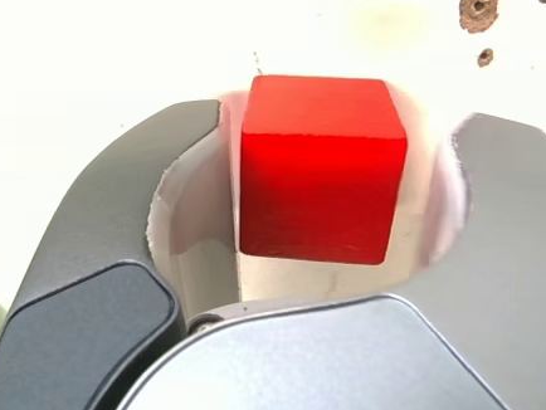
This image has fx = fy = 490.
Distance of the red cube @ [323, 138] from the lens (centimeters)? About 11.8 centimeters.
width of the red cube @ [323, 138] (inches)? About 1.6 inches, judging by the image.
